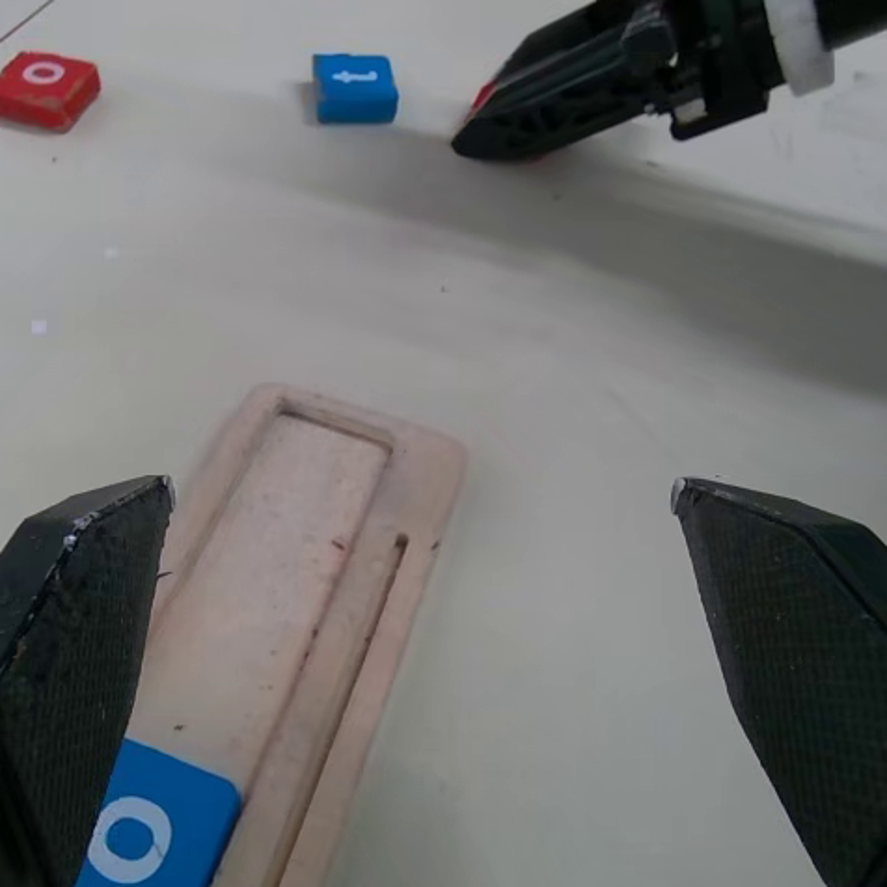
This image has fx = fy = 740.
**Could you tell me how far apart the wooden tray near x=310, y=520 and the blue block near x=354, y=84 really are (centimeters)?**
It comes to 17.6 centimeters.

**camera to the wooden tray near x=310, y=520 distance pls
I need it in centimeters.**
Around 17.5 centimeters.

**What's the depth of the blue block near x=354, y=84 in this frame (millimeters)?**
265 millimeters from the camera.

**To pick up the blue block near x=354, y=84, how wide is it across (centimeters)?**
Around 2.9 centimeters, I'd say.

